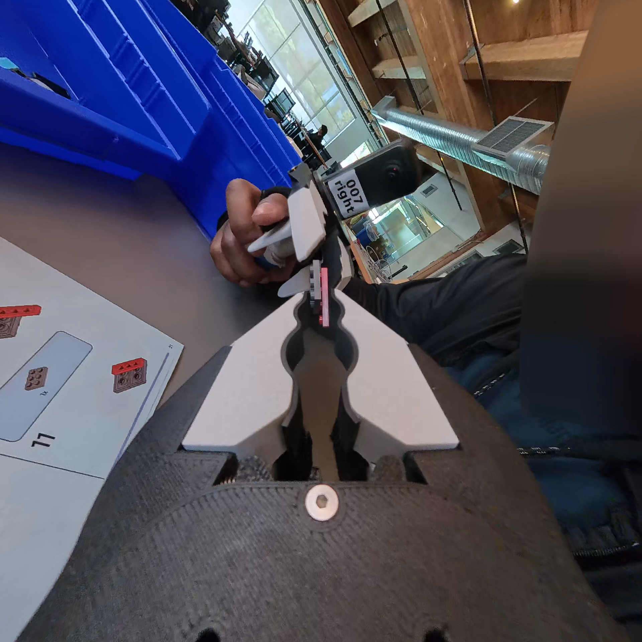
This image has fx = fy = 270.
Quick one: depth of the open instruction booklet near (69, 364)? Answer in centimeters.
Depth: 13.8 centimeters.
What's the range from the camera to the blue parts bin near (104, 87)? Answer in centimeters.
Approximately 24.8 centimeters.
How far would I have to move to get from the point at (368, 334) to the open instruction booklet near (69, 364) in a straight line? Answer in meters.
The distance is about 0.153 meters.
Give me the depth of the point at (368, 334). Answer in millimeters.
Maybe 100 millimeters.
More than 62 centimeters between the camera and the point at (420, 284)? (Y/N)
N
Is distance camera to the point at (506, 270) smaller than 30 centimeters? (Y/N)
N
